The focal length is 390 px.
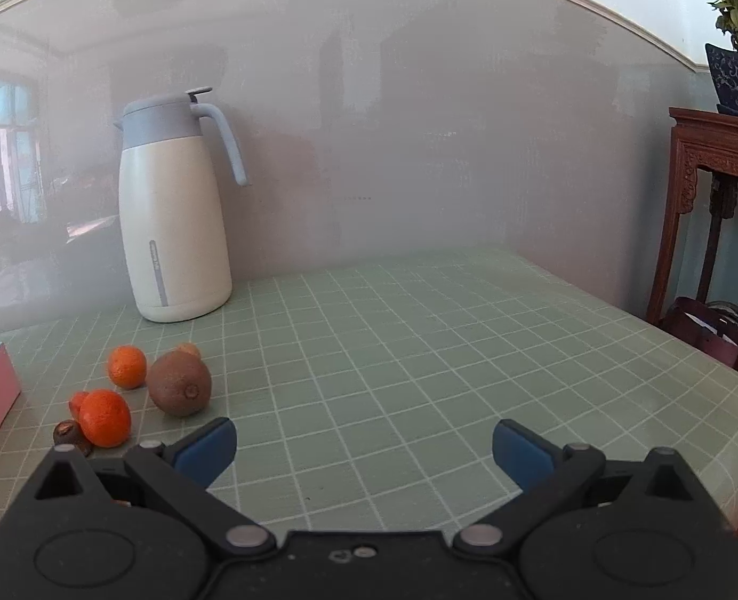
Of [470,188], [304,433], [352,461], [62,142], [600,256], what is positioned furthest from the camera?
[600,256]

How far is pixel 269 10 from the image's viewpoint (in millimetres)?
429

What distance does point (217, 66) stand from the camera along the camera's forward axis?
0.438 metres

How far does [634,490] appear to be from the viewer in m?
0.059

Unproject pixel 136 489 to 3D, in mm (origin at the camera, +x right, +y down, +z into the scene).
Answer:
(-52, 41, 69)

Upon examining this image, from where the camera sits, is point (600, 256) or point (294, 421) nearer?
point (294, 421)

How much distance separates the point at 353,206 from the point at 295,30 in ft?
0.908

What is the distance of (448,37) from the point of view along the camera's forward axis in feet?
1.699

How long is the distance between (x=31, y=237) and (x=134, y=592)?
61.0 cm

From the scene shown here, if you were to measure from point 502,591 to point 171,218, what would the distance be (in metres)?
0.428

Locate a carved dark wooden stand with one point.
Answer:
(725, 195)

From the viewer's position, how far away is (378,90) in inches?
20.45

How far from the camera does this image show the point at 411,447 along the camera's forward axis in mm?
236

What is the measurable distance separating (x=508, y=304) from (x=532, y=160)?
350 millimetres

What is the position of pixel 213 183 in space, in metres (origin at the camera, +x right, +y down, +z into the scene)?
(-0.177, -0.135, 0.416)

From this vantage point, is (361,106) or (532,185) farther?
(532,185)

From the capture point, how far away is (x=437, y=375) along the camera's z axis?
31.2cm

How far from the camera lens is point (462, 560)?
49 millimetres
